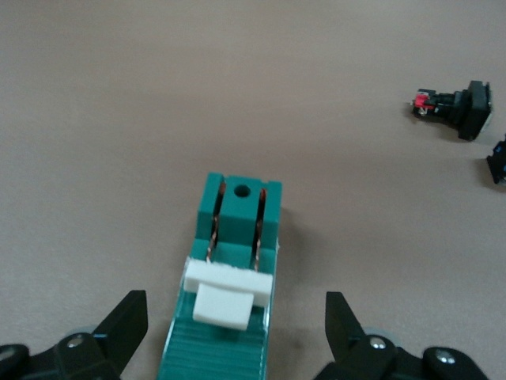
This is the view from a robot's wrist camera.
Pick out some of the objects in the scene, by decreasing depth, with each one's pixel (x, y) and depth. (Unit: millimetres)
1. black plastic part: [470, 110]; 268 mm
2. teal plastic device: [239, 217]; 148 mm

